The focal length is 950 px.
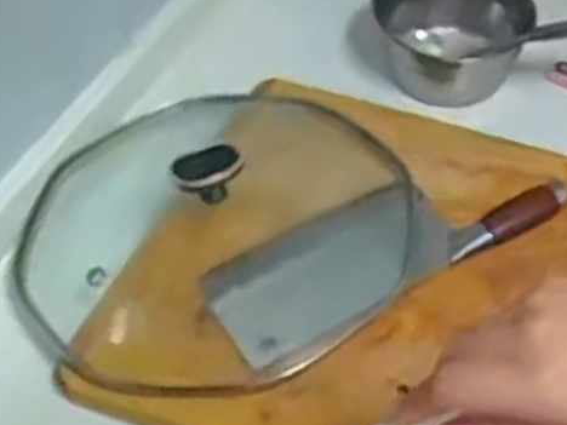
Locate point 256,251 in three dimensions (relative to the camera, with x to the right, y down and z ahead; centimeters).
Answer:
(-2.0, 3.1, 75.9)

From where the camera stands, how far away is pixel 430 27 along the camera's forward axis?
94.5cm

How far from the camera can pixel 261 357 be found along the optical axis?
27.91 inches

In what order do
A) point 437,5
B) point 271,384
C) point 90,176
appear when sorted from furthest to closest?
point 437,5 > point 90,176 > point 271,384

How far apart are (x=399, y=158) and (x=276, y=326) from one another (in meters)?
0.21

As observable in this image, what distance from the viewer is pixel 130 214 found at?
32.66 inches

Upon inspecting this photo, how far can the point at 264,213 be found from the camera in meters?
0.78

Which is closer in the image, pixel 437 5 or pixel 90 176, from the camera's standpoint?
pixel 90 176

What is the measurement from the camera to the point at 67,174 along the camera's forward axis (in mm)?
821

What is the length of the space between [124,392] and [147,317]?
0.06m

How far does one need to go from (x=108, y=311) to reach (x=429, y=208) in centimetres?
27.1

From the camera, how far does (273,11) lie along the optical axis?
1.04 meters

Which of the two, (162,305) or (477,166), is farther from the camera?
(477,166)

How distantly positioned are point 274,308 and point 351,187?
151mm

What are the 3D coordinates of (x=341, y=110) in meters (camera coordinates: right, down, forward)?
(0.052, -0.091, 0.856)

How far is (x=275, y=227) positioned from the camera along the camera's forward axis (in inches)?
30.81

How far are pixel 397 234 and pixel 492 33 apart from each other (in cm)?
31.6

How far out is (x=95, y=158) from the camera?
0.83m

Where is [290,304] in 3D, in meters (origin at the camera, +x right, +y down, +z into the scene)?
(0.006, 0.069, 0.723)

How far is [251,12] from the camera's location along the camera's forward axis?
104.2 centimetres

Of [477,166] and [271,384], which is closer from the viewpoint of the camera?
[271,384]

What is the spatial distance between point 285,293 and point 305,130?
179mm

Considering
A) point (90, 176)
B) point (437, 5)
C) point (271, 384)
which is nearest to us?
point (271, 384)
